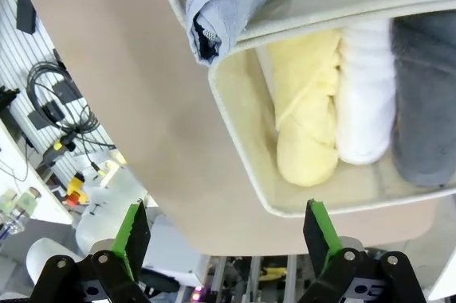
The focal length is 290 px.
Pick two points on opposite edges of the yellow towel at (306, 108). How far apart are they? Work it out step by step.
True size ≈ 7.1 cm
Edge pixels: (274, 112), (334, 106)
Size in the image = √((334 - 274)² + (112 - 106)²) = 60 px
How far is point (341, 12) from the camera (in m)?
0.19
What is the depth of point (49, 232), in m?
2.12
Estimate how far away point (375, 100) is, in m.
0.28
